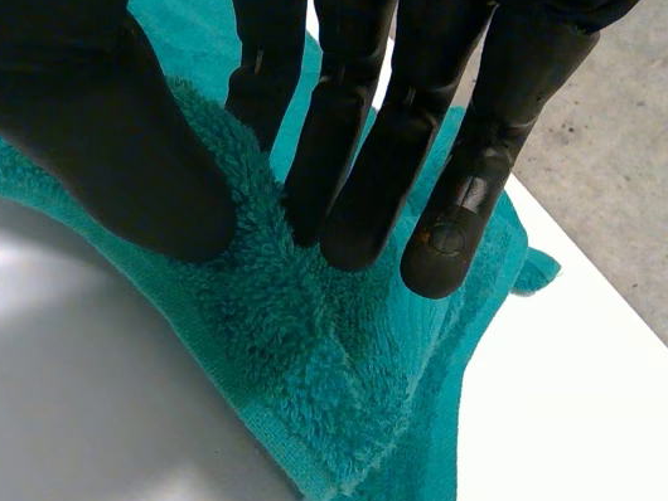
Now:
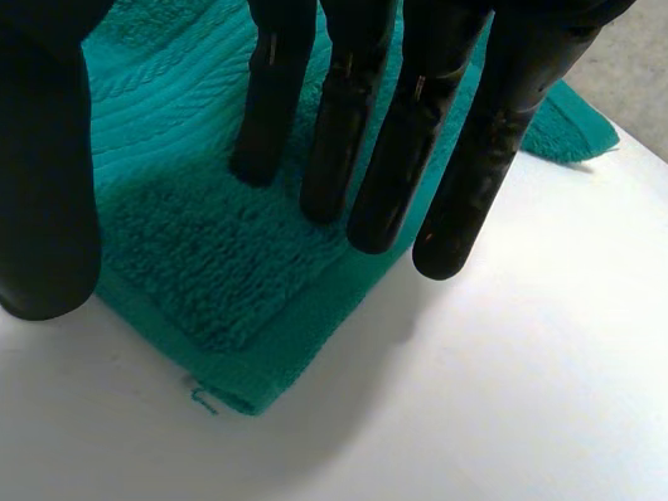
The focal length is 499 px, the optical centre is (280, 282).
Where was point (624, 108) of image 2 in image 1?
[568, 215]
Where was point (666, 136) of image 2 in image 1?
[598, 245]
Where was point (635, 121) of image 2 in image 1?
[576, 228]
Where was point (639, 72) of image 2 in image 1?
[583, 188]
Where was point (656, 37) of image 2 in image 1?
[599, 162]
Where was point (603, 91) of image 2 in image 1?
[552, 197]
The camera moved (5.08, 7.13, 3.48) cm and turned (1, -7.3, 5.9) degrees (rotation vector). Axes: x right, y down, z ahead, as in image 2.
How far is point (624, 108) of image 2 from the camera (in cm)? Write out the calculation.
Same point in image 1: (568, 215)
Lens distortion: small
Without the rotation = (568, 215) rotated by (-1, 7.3, -5.9) degrees = (650, 183)
Parallax in y = 183 - 108 = 75 px
Pixels from centre = 183 - 282 = -99 px
Depth = (focal length × move down - pixels from centre × move ahead) / parallax = (499 × 7.13 - (-99) × 3.48) / 75 = (3557.87 - (-344.52)) / 75 = 3902.39 / 75 = 52.0 cm
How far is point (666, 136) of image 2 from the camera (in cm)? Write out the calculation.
Same point in image 1: (598, 245)
Lens distortion: small
Without the rotation = (598, 245) rotated by (-1, 7.3, -5.9) degrees = (689, 212)
Parallax in y = 212 - 136 = 76 px
Pixels from centre = 212 - 282 = -70 px
Depth = (focal length × move down - pixels from centre × move ahead) / parallax = (499 × 7.13 - (-70) × 3.48) / 76 = (3557.87 - (-243.6)) / 76 = 3801.47 / 76 = 50.0 cm
